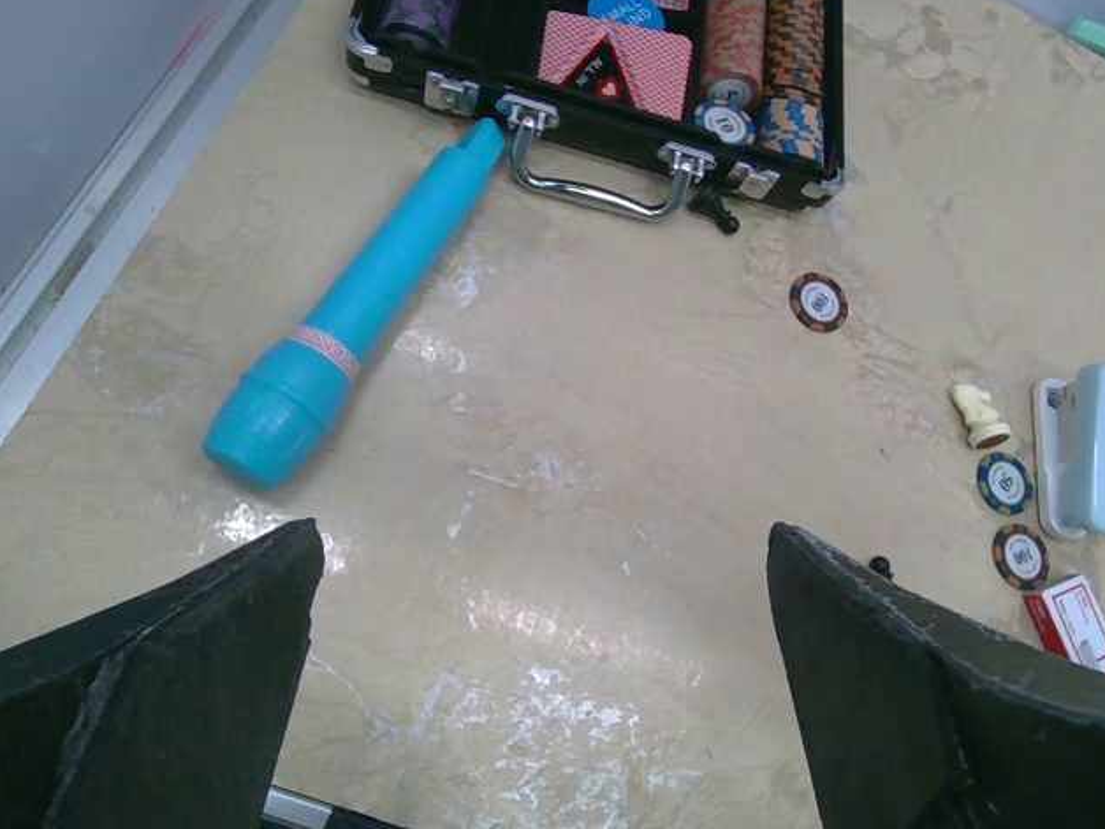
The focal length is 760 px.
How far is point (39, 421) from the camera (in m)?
0.332
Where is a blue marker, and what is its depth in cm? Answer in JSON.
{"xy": [280, 410], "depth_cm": 32.2}
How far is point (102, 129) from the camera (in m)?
0.398
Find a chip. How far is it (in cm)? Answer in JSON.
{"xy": [1021, 557], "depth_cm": 45.3}
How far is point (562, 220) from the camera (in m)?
0.438
